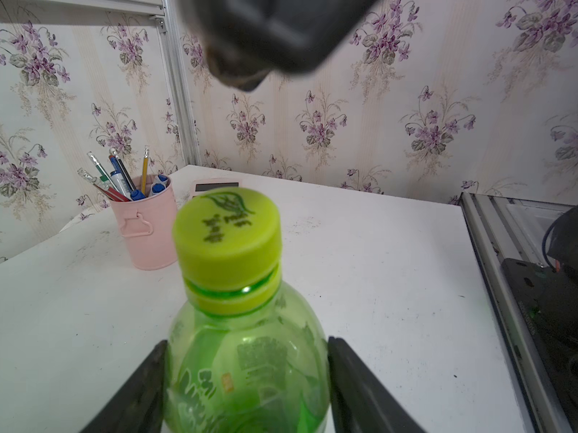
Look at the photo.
What horizontal-and-vertical displacement aligns the gripper with the yellow-green cap at (227, 237) in centimeters? -> 1 cm to the left and 5 cm up
Right or left: which way to slide the gripper toward the pink pen cup at (144, 228)? -> left
How far in front of the end effector tip, along its axis, is the pink pen cup at (144, 228) in centimeters? -> 24 cm
